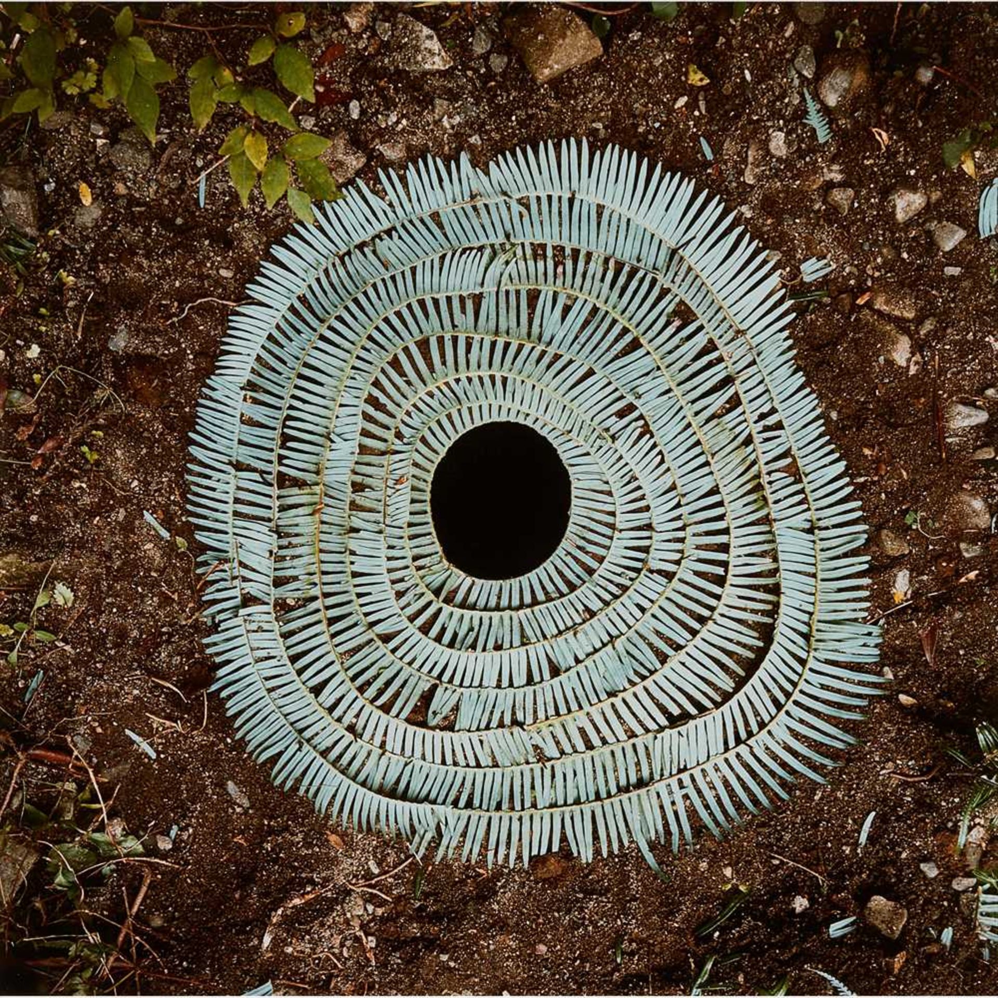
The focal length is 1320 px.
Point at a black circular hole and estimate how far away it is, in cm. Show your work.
Pixel: (500, 500)
Edge pixels: (488, 578), (510, 424)
Span in the image = √((510 − 488)² + (578 − 424)²) = 156 px
True span ≈ 13.5 cm
Depth = focal length × true span ÷ span in the image = 1320 × 13.5 ÷ 156 = 114.2 cm
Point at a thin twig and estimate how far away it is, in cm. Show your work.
Pixel: (199, 303)
Edge pixels: (167, 323), (239, 302)
Span in the image = √((239 − 167)² + (323 − 302)²) = 75 px
True span ≈ 6.8 cm
Depth = focal length × true span ÷ span in the image = 1320 × 6.8 ÷ 75 = 119.7 cm
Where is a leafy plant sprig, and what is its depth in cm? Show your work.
Pixel: (267, 111)
Edge pixels: (249, 47), (301, 219)
Span in the image = √((301 − 249)² + (219 − 47)²) = 180 px
True span ≈ 14.8 cm
Depth = focal length × true span ÷ span in the image = 1320 × 14.8 ÷ 180 = 108.5 cm
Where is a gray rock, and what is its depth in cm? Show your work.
Pixel: (551, 40)
Edge pixels: (503, 25), (601, 55)
Span in the image = √((601 − 503)² + (55 − 25)²) = 102 px
True span ≈ 9.0 cm
Depth = focal length × true span ÷ span in the image = 1320 × 9.0 ÷ 102 = 116.5 cm
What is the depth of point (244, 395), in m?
1.167
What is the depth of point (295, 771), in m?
1.175
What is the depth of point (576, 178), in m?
1.149
